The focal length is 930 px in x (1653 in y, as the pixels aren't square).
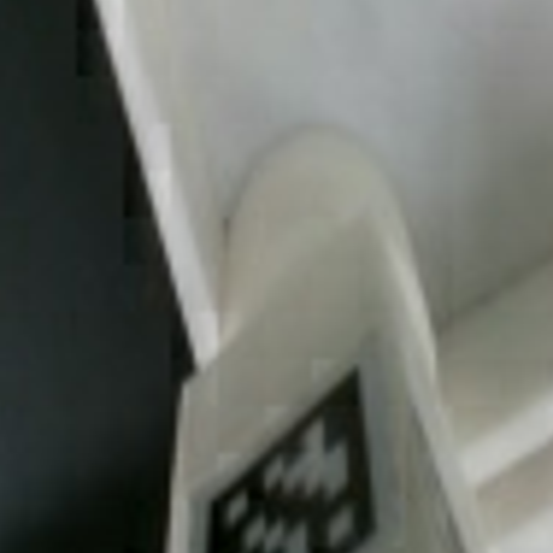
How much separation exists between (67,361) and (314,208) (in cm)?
5.0

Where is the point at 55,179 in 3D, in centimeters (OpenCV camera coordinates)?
(-3.7, -0.9, 15.6)

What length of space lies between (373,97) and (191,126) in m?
0.030

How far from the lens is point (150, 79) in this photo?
12.6cm

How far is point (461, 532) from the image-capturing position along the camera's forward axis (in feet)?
0.334

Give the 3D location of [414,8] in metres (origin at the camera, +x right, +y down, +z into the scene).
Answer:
(0.023, -0.025, 0.151)

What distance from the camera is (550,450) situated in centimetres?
15.0

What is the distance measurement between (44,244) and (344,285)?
0.063 m

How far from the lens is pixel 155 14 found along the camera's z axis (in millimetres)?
139

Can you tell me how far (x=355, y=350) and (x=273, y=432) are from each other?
0.036ft

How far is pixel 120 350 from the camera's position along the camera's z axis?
0.533ft

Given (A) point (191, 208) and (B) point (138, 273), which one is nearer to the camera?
(A) point (191, 208)

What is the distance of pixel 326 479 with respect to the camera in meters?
0.096

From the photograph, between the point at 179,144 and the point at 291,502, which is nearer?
the point at 291,502

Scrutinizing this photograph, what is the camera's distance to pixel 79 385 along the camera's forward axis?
164 millimetres

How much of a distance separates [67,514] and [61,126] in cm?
4.0

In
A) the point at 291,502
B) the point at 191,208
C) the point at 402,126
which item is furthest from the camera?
the point at 402,126

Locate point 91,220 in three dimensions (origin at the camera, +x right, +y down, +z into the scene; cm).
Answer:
(-3.1, -0.5, 15.8)

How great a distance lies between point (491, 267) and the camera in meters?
0.161

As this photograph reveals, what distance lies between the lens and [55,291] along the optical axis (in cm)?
16.0

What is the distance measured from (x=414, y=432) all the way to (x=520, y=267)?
7.4 cm

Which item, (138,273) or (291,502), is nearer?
(291,502)

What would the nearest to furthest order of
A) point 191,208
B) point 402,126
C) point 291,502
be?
point 291,502, point 191,208, point 402,126
